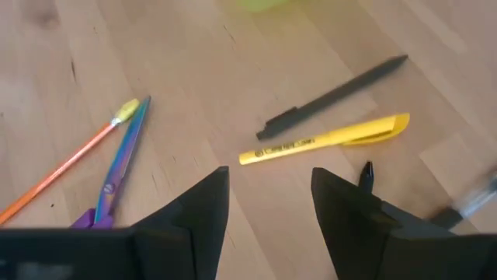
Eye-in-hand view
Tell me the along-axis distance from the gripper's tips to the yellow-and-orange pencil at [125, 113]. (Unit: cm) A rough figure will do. around 14 cm
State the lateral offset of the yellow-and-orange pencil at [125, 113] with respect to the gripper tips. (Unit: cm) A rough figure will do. left: 13 cm
